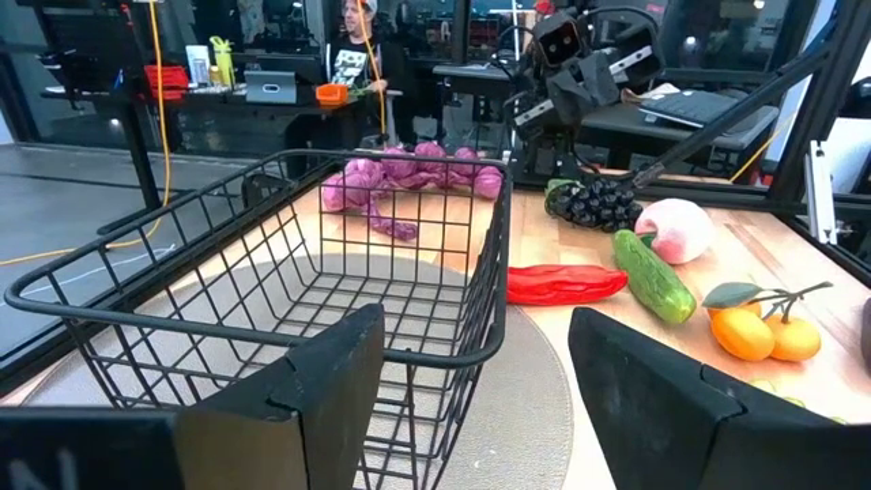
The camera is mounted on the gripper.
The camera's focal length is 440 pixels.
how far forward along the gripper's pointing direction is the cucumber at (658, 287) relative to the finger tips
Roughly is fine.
0.29 m ahead.
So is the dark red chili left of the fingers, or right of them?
Easy: right.
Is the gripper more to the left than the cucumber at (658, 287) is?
Yes.
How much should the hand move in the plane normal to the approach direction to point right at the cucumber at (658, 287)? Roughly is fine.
Move the gripper 0.20 m to the right and 0.13 m down.
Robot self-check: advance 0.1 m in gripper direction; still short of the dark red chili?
Yes.
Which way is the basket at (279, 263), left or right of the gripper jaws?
I'm going with left.
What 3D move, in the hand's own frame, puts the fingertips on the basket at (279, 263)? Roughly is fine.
In the end effector's own frame, reaching the basket at (279, 263) takes a move of 0.18 m to the left, 0.12 m down and 0.34 m forward.
